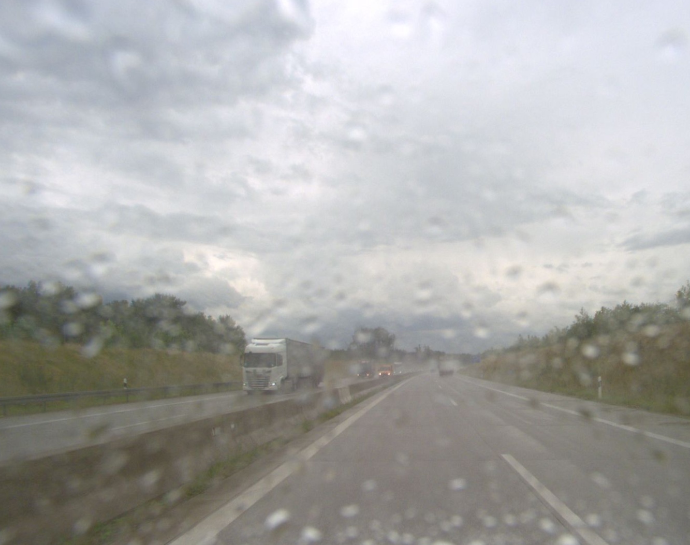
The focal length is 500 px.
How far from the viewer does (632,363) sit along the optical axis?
1196 inches

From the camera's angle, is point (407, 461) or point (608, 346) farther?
point (608, 346)

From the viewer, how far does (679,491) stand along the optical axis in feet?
16.6

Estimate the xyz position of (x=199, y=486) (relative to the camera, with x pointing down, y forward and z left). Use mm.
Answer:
(3247, 7612, 2206)

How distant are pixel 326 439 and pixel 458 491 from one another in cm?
525

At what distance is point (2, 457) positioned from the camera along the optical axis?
4298 mm

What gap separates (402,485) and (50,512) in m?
3.70

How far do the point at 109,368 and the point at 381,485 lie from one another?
3578 centimetres

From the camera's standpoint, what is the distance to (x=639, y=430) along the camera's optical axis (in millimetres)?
10449

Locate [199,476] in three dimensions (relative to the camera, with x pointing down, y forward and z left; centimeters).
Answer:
(315, 775, 223)

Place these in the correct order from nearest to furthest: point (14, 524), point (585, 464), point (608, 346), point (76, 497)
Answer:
point (14, 524) < point (76, 497) < point (585, 464) < point (608, 346)

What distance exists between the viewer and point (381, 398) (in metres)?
24.2

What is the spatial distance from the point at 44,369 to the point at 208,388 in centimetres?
2832

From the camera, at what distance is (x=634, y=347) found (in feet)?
110

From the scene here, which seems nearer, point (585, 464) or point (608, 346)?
point (585, 464)

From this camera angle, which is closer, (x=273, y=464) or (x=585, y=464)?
(x=585, y=464)

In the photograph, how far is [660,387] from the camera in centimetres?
2258

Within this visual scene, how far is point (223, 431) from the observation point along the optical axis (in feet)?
26.4

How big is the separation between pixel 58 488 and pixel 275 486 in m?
2.44

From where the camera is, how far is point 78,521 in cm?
461

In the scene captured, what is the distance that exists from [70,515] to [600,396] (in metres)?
22.1

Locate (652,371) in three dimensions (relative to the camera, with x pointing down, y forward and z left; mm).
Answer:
(5286, 25582, -17234)

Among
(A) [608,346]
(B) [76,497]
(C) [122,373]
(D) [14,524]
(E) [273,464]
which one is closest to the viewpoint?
(D) [14,524]
